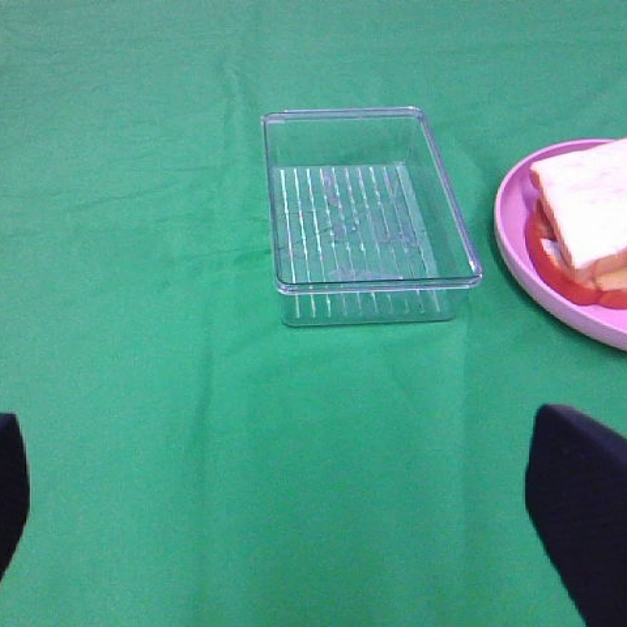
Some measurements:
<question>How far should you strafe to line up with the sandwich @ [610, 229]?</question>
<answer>right by 23.1 centimetres</answer>
